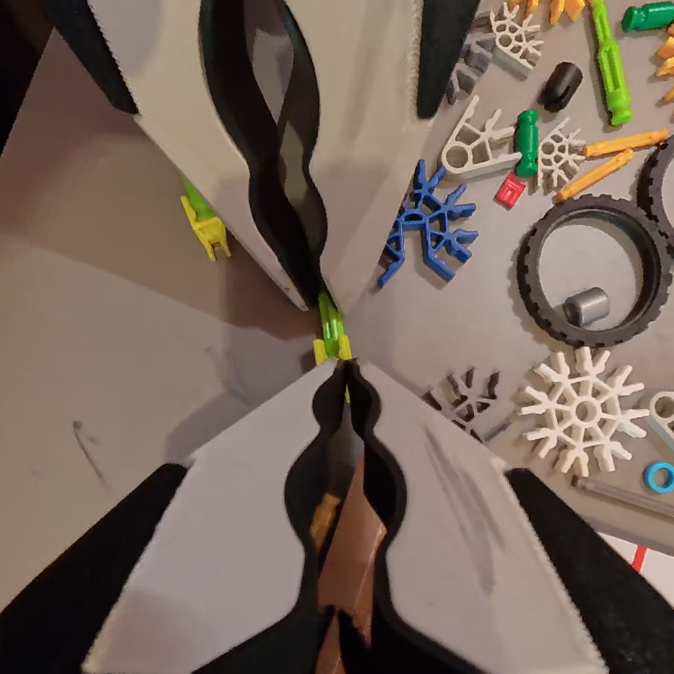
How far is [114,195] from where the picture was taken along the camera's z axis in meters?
0.172

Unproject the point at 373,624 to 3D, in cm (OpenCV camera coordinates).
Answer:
(0.5, 4.4, 7.5)

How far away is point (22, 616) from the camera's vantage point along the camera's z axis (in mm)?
66

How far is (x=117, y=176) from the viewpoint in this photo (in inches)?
6.79

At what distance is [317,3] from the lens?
99 mm

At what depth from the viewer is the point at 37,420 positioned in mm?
159

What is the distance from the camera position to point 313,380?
4.79 inches

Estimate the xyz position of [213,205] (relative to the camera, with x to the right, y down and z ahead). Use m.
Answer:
(-0.029, -0.029, 0.135)

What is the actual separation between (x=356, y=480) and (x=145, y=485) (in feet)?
0.239

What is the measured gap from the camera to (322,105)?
110 millimetres

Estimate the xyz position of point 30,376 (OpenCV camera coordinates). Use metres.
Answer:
(-0.089, 0.014, 0.162)

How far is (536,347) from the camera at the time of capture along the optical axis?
16.5 centimetres

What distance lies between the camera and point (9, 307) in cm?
16.5
